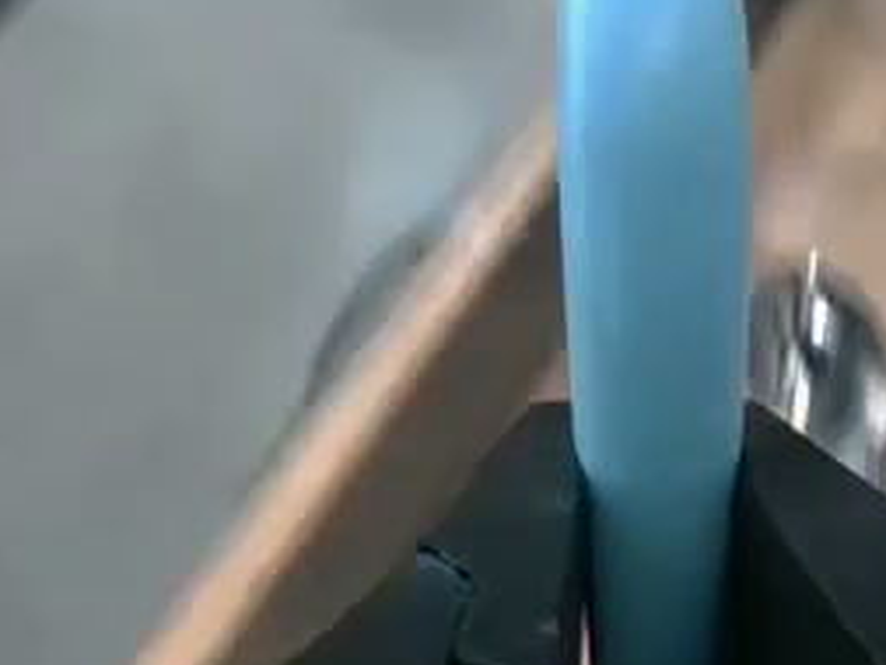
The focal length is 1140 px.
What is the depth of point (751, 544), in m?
0.083
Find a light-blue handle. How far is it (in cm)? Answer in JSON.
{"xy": [656, 134], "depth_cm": 8.1}
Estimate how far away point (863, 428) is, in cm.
22.1
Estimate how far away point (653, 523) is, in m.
0.085
